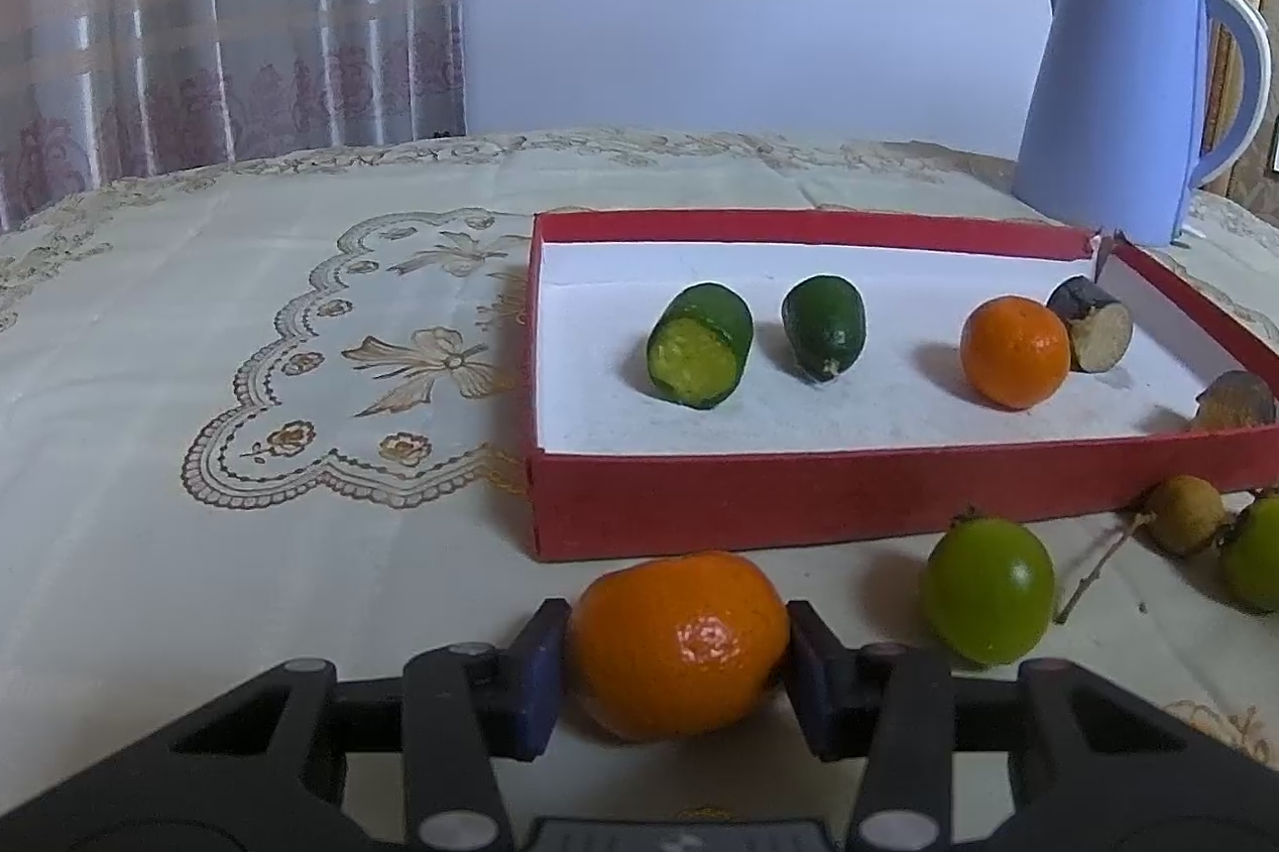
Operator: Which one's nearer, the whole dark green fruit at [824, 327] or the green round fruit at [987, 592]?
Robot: the green round fruit
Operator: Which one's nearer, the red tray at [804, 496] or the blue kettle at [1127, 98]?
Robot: the red tray
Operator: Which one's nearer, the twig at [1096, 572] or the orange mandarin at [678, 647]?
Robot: the orange mandarin
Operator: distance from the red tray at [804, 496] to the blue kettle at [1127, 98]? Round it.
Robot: 0.49 m
